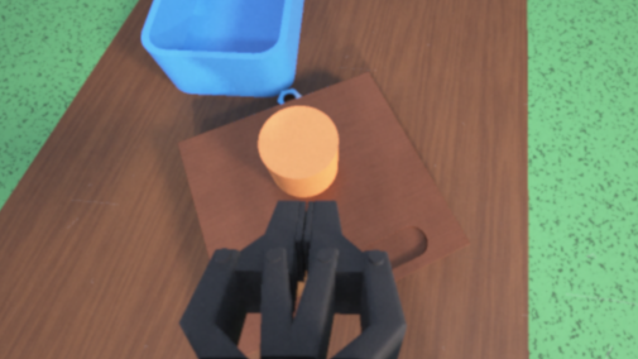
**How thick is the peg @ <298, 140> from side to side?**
roughly 5.0 centimetres

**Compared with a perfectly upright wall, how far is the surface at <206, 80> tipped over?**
roughly 0°

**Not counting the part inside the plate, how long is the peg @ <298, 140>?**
roughly 4.3 centimetres

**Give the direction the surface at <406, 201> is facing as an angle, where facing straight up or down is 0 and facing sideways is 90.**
roughly 0°

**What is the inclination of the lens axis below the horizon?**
roughly 72°

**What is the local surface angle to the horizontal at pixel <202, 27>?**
roughly 0°

